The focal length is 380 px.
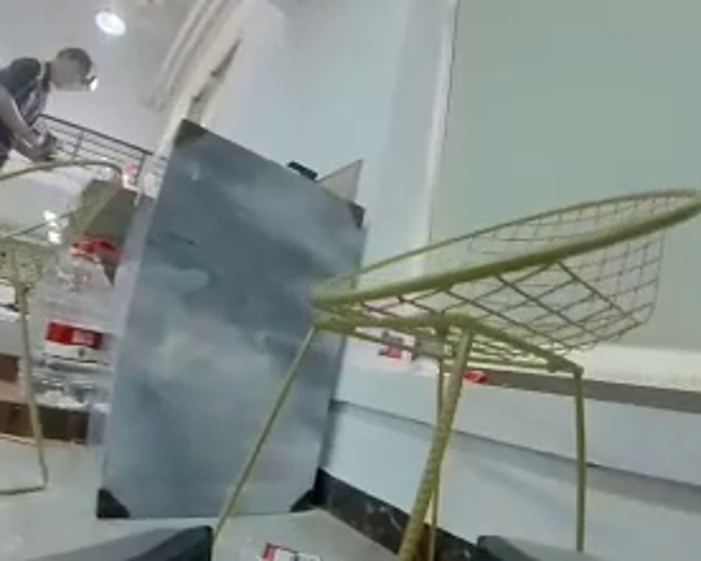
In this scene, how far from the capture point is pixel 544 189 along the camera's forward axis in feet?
3.032

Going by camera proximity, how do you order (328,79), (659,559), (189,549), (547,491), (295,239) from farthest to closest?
(328,79)
(295,239)
(547,491)
(659,559)
(189,549)

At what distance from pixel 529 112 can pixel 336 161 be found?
624mm

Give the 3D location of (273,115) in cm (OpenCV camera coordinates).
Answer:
(-39.8, -87.7, 198.8)

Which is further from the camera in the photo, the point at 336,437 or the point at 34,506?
the point at 336,437

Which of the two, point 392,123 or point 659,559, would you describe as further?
point 392,123

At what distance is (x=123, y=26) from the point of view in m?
3.851

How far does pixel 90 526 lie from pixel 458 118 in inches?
57.81

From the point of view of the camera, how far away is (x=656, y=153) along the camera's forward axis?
72.6 cm

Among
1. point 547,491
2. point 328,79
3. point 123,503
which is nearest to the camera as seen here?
point 547,491

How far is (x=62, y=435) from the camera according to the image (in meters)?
0.930

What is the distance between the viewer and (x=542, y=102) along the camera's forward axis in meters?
1.001

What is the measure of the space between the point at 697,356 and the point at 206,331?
37.74 inches

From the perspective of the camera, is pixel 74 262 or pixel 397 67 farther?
pixel 397 67

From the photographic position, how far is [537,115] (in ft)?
3.288

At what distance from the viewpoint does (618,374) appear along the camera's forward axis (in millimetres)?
676

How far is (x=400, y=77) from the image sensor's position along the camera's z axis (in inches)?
48.27

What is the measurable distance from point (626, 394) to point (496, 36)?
1198 mm

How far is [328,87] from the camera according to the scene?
157.6 centimetres

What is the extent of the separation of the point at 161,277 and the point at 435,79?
1180 millimetres

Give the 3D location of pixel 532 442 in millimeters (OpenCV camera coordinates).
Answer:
(298, 254, 553)

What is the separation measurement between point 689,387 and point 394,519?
2.114 ft

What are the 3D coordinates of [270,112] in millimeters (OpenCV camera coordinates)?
(-418, -905, 2018)
